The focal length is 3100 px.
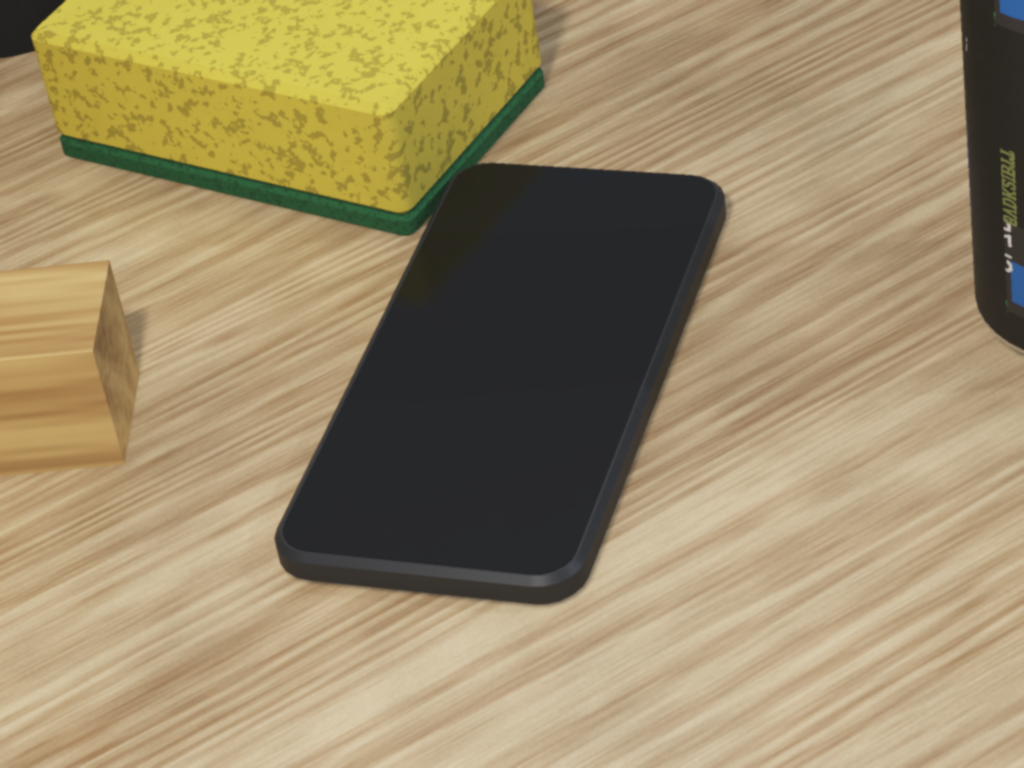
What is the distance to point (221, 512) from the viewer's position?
0.67 metres

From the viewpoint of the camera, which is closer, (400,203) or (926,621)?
(926,621)

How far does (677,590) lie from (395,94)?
15.3cm

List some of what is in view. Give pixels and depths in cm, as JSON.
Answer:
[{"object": "phone", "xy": [506, 385], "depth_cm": 68.2}]

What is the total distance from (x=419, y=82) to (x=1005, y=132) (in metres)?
0.15

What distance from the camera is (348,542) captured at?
2.129 ft

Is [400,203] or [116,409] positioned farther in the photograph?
[400,203]

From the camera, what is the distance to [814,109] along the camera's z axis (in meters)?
0.76

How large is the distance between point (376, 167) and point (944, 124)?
13.8 cm

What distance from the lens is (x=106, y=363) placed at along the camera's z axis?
26.89 inches

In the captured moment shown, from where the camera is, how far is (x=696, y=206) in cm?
72.3

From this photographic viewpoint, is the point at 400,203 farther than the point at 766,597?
Yes

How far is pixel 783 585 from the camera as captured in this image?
633 mm

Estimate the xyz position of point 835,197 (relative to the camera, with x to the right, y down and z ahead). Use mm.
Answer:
(76, -44, 732)

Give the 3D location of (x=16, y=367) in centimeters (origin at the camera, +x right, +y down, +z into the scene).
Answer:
(-10.8, -0.4, 67.4)

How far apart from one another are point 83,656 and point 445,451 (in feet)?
0.29

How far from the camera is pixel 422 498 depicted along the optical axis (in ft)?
2.15

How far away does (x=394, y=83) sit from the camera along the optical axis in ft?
2.38
